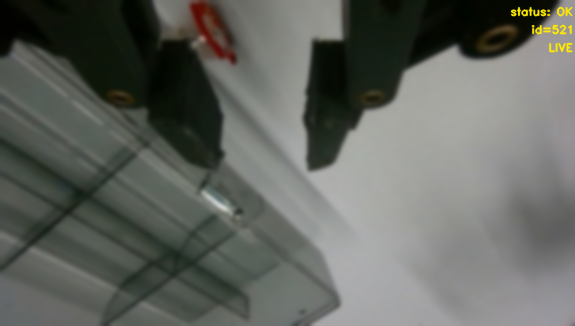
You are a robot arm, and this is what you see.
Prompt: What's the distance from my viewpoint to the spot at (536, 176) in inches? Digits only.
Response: 7.9

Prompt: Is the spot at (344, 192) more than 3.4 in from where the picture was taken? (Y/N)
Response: Y

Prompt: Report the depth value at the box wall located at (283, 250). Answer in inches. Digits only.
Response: 5.2

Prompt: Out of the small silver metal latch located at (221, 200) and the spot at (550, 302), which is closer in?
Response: small silver metal latch located at (221, 200)

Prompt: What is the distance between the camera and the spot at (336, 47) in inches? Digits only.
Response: 2.8

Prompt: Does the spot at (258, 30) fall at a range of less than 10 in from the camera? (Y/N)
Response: Y

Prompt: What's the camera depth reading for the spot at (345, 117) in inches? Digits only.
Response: 2.8

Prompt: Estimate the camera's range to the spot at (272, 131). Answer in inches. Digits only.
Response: 6.0

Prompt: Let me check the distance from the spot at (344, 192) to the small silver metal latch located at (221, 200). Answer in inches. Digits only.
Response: 3.6

